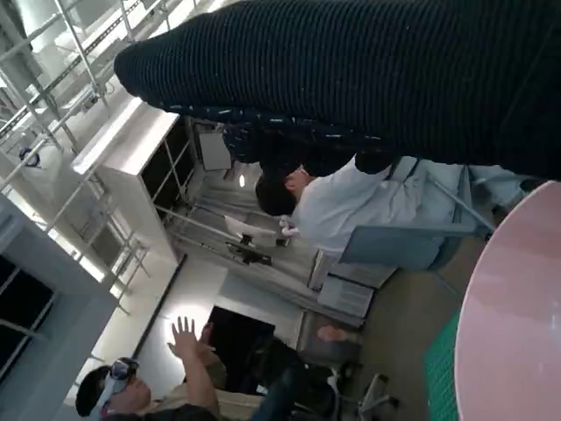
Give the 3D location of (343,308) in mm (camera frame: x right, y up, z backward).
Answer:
(716, -1116, -3969)

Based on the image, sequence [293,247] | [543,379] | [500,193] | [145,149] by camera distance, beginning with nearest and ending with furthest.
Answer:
1. [543,379]
2. [500,193]
3. [145,149]
4. [293,247]

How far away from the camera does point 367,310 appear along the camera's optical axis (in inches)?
155.82

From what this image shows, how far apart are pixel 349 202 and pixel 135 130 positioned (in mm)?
2585

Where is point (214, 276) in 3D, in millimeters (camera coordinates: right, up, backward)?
(-834, -863, -4508)

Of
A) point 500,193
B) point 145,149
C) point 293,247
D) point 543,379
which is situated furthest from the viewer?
point 293,247

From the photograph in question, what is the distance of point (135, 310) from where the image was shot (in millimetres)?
4225

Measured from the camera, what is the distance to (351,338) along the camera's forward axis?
395.7 cm

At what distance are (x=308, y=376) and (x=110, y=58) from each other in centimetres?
293.6

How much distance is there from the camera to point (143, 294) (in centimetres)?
433.1

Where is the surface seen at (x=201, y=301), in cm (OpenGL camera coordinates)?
(-96.9, -113.7, -435.3)

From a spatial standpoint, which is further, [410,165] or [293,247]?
[293,247]

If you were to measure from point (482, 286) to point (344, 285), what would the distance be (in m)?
3.813

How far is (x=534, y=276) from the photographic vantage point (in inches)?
11.08

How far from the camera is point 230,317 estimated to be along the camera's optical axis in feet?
13.234

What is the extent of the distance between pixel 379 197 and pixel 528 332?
1.111 m

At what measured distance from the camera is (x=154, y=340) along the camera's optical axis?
411.8cm

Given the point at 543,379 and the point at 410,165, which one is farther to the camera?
the point at 410,165

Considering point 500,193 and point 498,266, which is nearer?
point 498,266

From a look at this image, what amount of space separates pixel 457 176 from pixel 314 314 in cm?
314.7

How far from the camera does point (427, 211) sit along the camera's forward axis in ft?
4.325

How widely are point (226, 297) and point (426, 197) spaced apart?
11.385 feet

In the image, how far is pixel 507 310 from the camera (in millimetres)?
290
